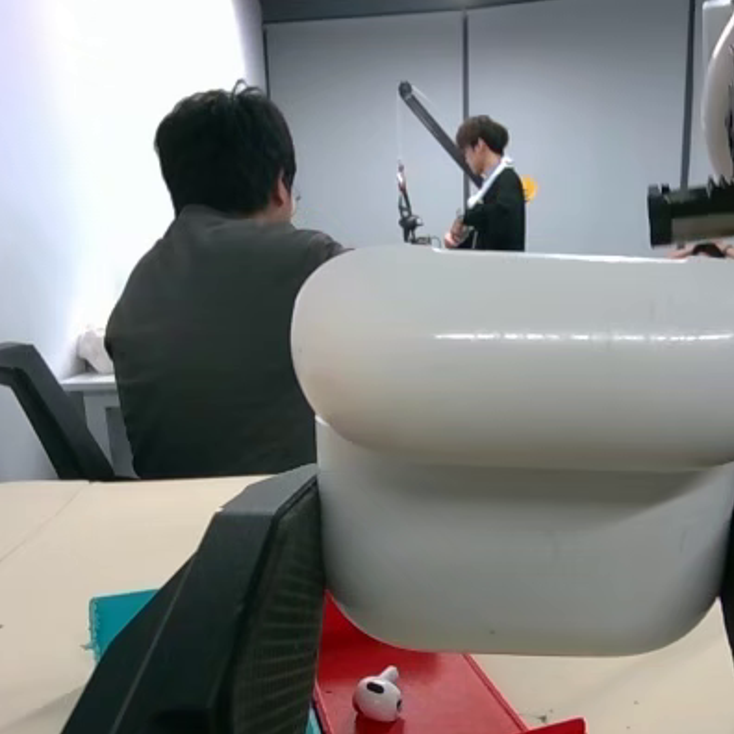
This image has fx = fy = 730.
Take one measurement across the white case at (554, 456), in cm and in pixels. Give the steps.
Actual size ≈ 4.8 cm
Edge pixels: (546, 654), (564, 256)
Size in pixels = √((564 - 546)² + (654 - 256)²) = 398 px
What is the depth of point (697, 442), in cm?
7.5
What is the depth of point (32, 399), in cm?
85.4
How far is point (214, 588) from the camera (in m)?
0.068
